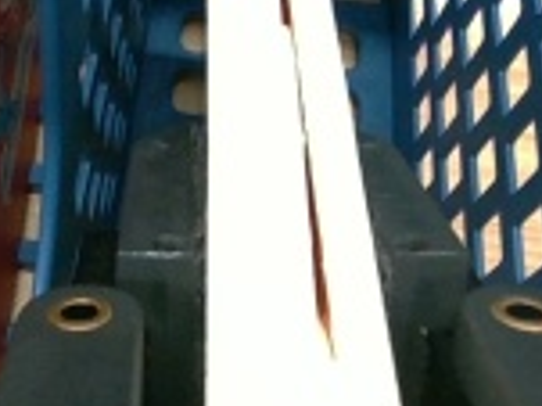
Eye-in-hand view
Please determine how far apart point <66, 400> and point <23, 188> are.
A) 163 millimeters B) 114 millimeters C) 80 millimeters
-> A) 163 millimeters
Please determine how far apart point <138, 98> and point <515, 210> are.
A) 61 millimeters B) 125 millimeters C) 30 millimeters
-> B) 125 millimeters
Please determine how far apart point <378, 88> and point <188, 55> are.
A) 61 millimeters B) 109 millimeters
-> A) 61 millimeters
